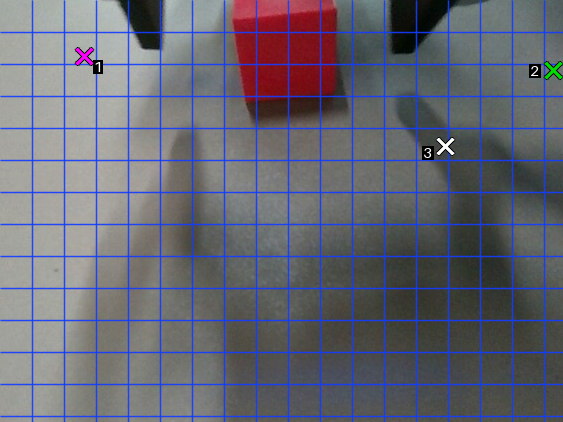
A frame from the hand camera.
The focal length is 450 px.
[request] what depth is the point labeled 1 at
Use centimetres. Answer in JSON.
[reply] {"answer_cm": 19.6}
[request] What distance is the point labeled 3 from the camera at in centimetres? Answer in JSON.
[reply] {"answer_cm": 13.7}
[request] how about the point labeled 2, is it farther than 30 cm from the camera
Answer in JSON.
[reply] {"answer": false}
